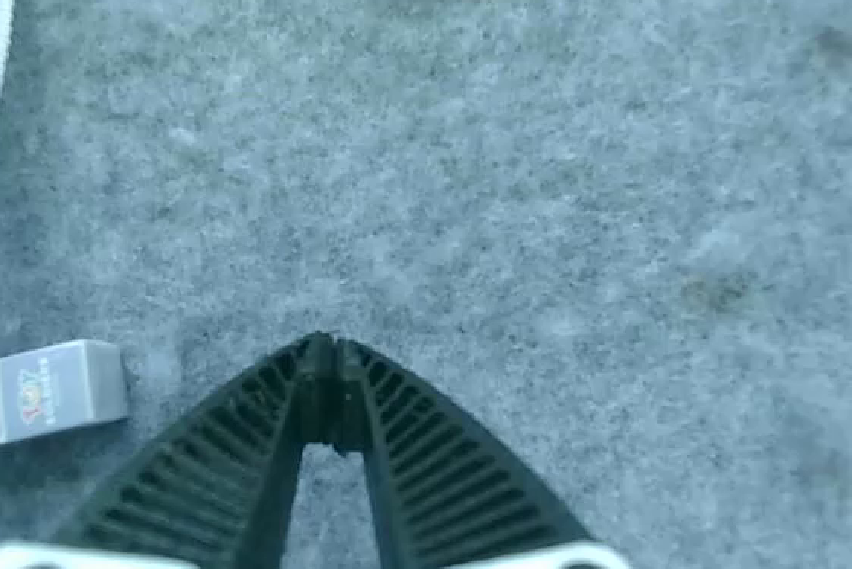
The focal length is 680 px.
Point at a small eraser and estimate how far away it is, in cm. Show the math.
Pixel: (37, 394)
Edges: (28, 352), (46, 434)
Span in the image = sqrt((46 - 28)^2 + (434 - 352)^2) = 84 px
Real span ≈ 1.6 cm
Depth = focal length * real span / span in the image = 680 * 1.6 / 84 = 13.0 cm
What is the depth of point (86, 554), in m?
0.076
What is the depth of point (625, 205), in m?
0.143
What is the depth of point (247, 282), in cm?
14.7
